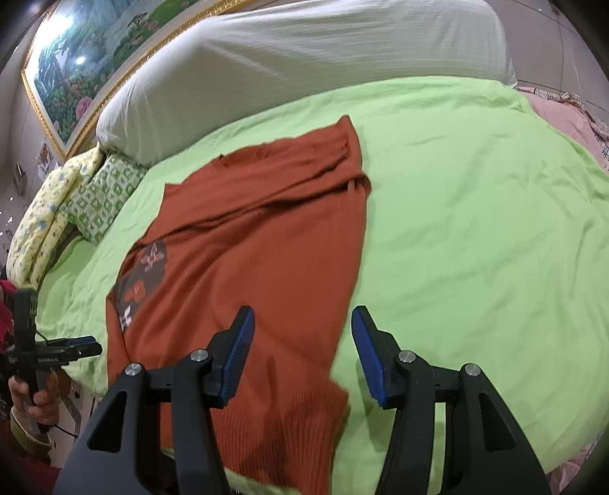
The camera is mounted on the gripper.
<question>What's the distance to the big white padded headboard at [304, 57] from the camera position? Tell me briefly.</question>
<answer>40.2 cm, roughly.</answer>
<question>Where along the depth axis is point [438, 348], counting from the camera? Answer in a sentence.</question>
<answer>Its depth is about 12.4 cm.</answer>
<question>The big white padded headboard at [304, 57] and point [438, 348]: distance? Tell me briefly.</question>
<answer>Roughly 58.7 cm in a straight line.</answer>
<question>Is the gap between the camera and point [423, 80] smaller than 23 cm?</question>
<answer>no</answer>
<question>I'd like the distance from the camera to point [424, 381]. Tell me briefly.</question>
<answer>Depth: 6.0 cm.</answer>
<question>Looking from the camera, how much further away is point [193, 231] than point [461, 148]? Answer in a sentence.</question>
<answer>Depth difference is 8.1 cm.</answer>
<question>I'd like the distance from the camera to point [235, 376]. Tell me briefly.</question>
<answer>7.7 cm or so.</answer>
